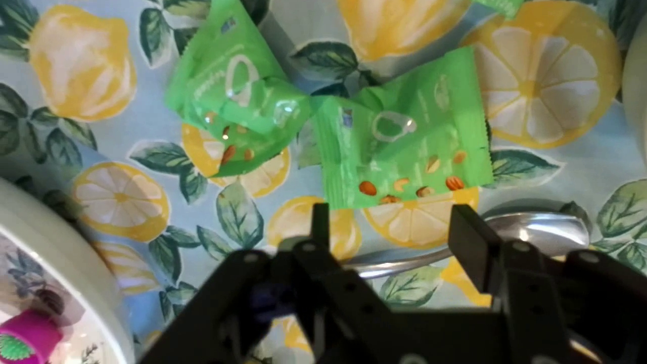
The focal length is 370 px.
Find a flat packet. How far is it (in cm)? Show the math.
Pixel: (404, 136)
Opposite edges: (318, 146), (484, 115)
Span in pixels = sqrt((484 - 318)^2 + (146 - 115)^2) = 169 px
Physical span ≈ 9.0 cm
Depth = focal length * physical span / span in pixels = 370 * 9.0 / 169 = 19.7 cm
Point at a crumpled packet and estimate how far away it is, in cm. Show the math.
Pixel: (243, 101)
Opposite edges: (191, 42), (273, 156)
Span in pixels = sqrt((273 - 191)^2 + (156 - 42)^2) = 140 px
Physical span ≈ 7.8 cm
Depth = focal length * physical span / span in pixels = 370 * 7.8 / 140 = 20.6 cm
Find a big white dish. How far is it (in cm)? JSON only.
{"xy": [70, 258], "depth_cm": 25.2}
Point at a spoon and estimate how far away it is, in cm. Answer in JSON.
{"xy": [541, 232], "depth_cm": 22.2}
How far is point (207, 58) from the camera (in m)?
0.194
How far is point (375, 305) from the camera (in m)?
0.089
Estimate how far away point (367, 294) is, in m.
0.093
